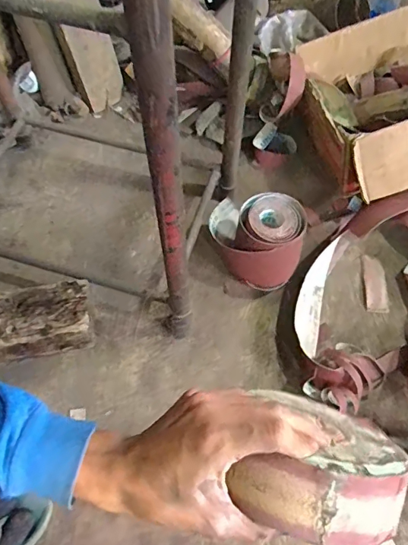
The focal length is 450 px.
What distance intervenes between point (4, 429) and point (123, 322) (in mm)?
354

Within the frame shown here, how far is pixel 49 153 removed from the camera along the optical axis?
0.800 m

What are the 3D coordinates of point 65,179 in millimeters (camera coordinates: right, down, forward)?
(-238, -167, 780)

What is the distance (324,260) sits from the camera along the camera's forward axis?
2.256 feet

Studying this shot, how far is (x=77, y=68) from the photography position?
0.769 metres

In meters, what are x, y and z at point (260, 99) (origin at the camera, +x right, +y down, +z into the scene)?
(0.103, -0.321, 0.798)

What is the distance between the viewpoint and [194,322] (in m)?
0.668

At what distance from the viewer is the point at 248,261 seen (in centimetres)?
68.6

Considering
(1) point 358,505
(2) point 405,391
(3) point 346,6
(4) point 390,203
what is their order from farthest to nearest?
1. (3) point 346,6
2. (4) point 390,203
3. (2) point 405,391
4. (1) point 358,505

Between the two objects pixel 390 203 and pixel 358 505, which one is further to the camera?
pixel 390 203

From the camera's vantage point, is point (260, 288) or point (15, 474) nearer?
point (15, 474)

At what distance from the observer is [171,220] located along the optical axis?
40.0 cm

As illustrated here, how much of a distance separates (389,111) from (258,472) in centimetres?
61.2

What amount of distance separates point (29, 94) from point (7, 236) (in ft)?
0.898

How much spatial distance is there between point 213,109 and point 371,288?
1.389ft

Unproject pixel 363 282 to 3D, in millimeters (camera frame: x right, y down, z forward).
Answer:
(249, 10, 701)

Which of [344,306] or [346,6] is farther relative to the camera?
[346,6]

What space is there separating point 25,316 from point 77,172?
30.6 centimetres

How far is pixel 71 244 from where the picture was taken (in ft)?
2.383

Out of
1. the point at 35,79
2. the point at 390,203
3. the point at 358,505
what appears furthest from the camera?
the point at 35,79

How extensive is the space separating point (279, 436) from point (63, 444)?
0.150 meters

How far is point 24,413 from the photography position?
0.330 meters

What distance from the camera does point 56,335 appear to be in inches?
22.92
